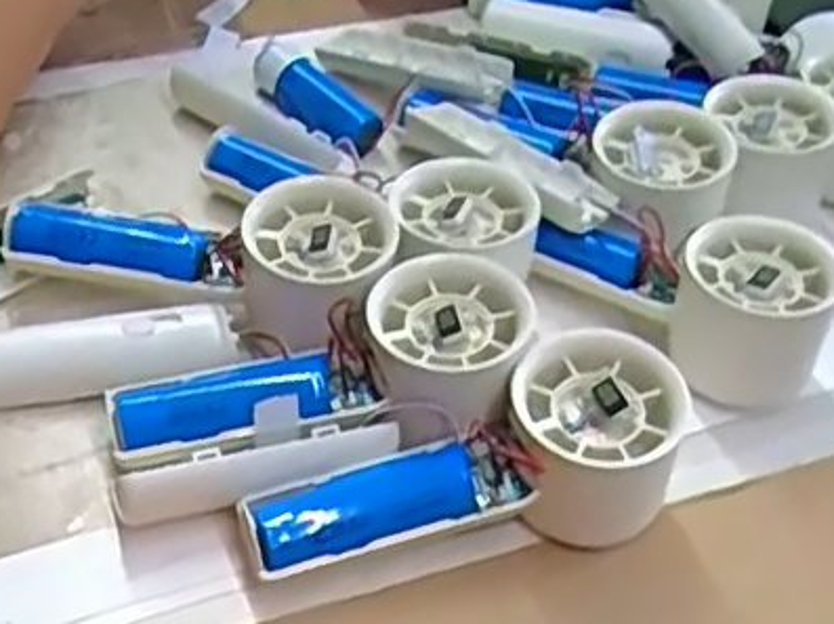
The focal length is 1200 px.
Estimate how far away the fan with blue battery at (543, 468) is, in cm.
40.1
